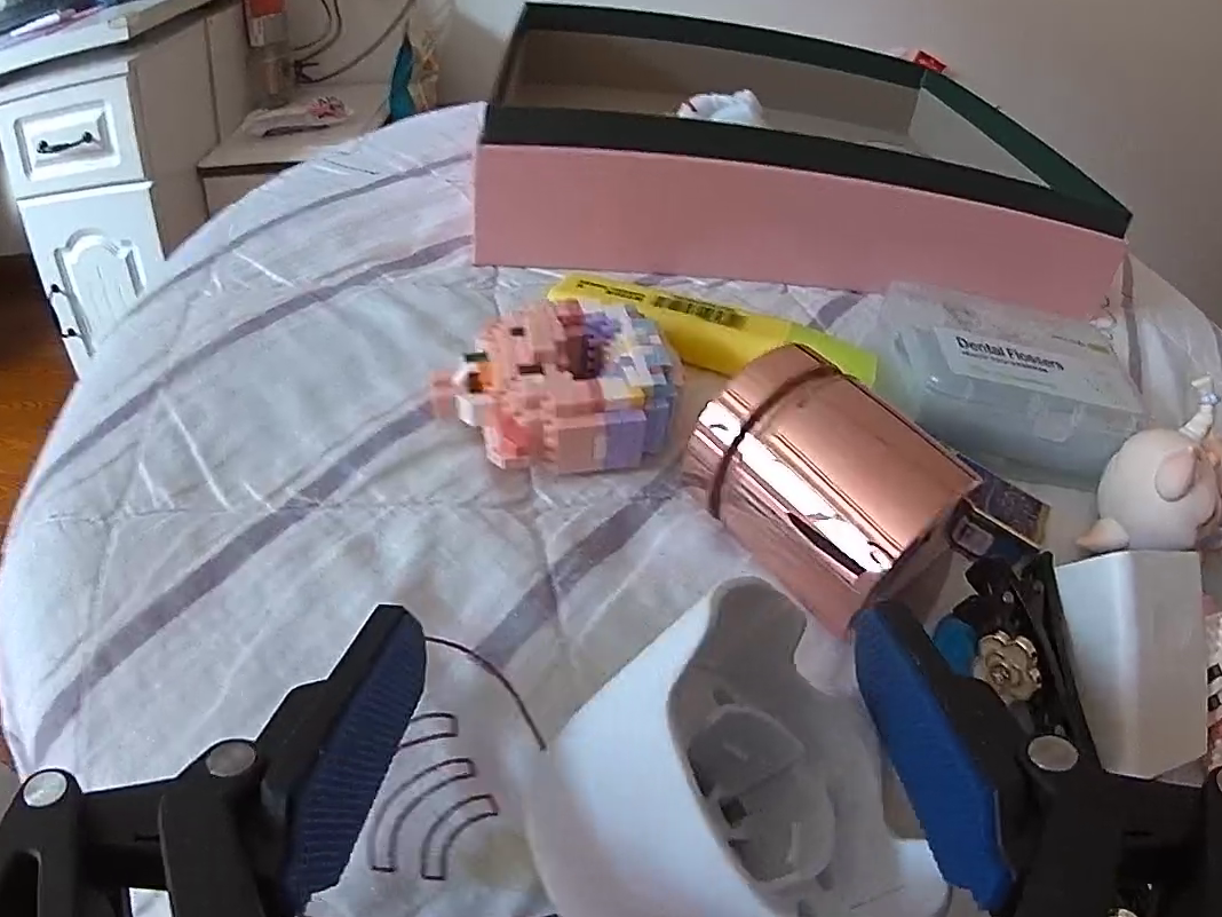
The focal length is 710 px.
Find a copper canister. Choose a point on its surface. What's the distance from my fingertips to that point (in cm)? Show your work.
Where the fingertips would meet: pixel (631, 611), depth: about 13.1 cm
Copper canister: pixel (836, 493), depth: about 13.2 cm
Forward = object depth - fingertip depth = 13.2 - 13.1 = 0.1 cm
Right of the fingertips: about 4.0 cm
Down from the fingertips: about -2.2 cm
Total distance = sqrt(forward^2 + right^2 + down^2) = sqrt(0.1^2 + 4.0^2 + (-2.2)^2) = 4.6 cm
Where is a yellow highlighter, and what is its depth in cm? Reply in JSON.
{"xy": [709, 333], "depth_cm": 20.6}
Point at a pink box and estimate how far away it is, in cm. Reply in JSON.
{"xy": [875, 173], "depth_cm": 23.4}
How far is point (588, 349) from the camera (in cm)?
18.3
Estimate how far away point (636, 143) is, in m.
0.222
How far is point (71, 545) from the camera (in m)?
0.130
